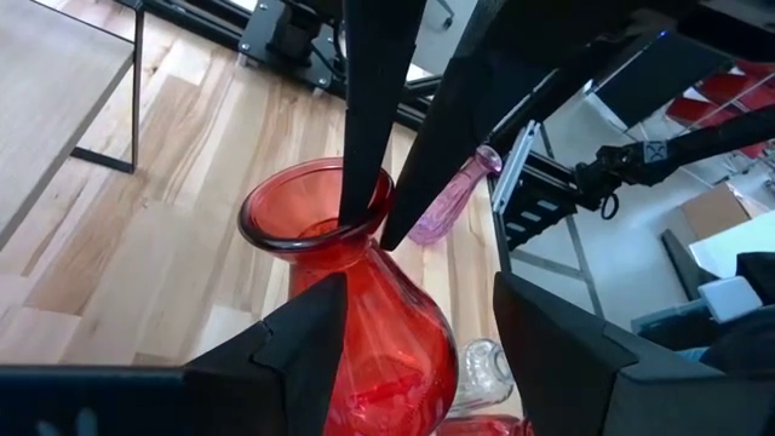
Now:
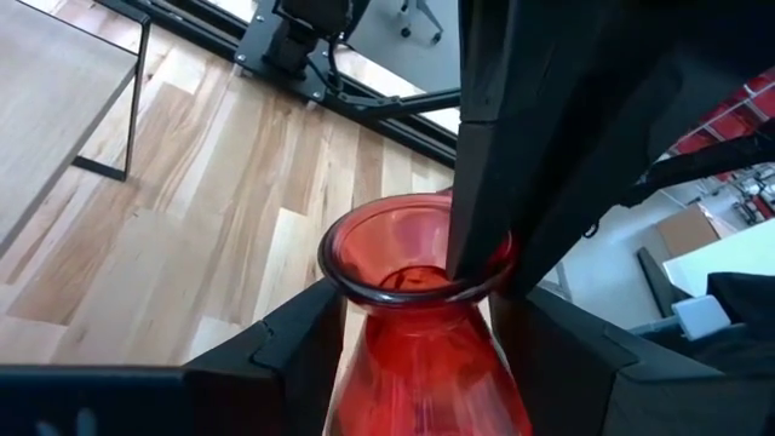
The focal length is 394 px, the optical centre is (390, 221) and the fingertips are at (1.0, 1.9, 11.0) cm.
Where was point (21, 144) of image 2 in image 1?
[19, 134]
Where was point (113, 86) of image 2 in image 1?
[111, 74]
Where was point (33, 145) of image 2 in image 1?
[32, 135]
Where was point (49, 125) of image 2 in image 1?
[47, 114]
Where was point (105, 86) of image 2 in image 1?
[103, 74]
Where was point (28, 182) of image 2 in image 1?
[27, 172]
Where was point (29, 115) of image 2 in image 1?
[27, 105]
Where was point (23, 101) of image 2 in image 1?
[21, 91]
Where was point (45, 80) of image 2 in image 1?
[42, 70]
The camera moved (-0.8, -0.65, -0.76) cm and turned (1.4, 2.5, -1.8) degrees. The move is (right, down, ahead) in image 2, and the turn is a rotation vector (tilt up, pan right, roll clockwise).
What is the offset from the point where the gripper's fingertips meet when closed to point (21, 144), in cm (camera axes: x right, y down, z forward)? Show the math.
Same point in image 1: (19, 134)
Lens distortion: small
Without the rotation = (19, 134) rotated by (-1.4, -2.5, 1.8) degrees = (-10, 128)
Shift in x = -10 - 21 = -31 px
Pixels from centre = -10 - 390 = -400 px
Depth = (focal length * move right - pixels from centre * move ahead) / shift = (394 * (-0.8) - (-400) * (-0.76)) / (-31) = (-315.2 - 304) / (-31) = -619.2 / (-31) = 20.0 cm
Right of the camera ≈ -19.0 cm
Down from the camera ≈ -4.0 cm
Offset = (right, down, depth) - fingertips = (-19.0, -4.0, 20.0) - (1.0, 1.9, 11.0) = (-20.0, -5.9, 9.0) cm
Between the fingers? no
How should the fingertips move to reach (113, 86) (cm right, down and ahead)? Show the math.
Same point in image 1: (111, 74)
Lens distortion: small
Without the rotation = (111, 74) rotated by (-1.4, -2.5, 1.8) degrees = (92, 71)
Shift in x = 92 - 113 = -21 px
Pixels from centre = 92 - 390 = -298 px
Depth = (focal length * move right - pixels from centre * move ahead) / shift = (394 * (-0.8) - (-298) * (-0.76)) / (-21) = (-315.2 - 226.48) / (-21) = -541.68 / (-21) = 25.8 cm
Right of the camera ≈ -18.4 cm
Down from the camera ≈ -9.0 cm
Offset = (right, down, depth) - fingertips = (-18.4, -9.0, 25.8) - (1.0, 1.9, 11.0) = (-19.4, -10.9, 14.8) cm
Between the fingers? no
